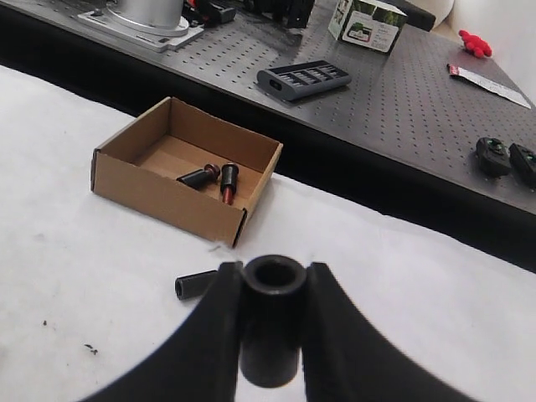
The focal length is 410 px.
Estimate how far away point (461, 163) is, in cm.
60.1
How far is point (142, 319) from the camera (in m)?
0.31
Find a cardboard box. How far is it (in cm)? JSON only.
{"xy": [173, 138], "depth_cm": 51.9}
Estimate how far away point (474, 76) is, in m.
1.13
